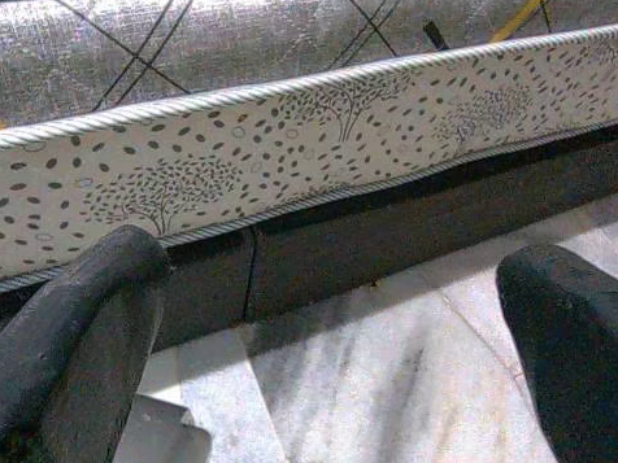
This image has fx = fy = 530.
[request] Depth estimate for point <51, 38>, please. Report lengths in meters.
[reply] 0.247 meters
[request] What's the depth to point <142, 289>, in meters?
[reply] 0.087 meters
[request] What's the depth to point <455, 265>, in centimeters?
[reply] 73.8 centimeters
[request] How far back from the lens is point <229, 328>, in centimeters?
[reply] 61.5 centimeters
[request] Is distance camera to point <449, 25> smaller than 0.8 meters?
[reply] yes
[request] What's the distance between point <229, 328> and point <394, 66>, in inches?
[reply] 14.9 inches
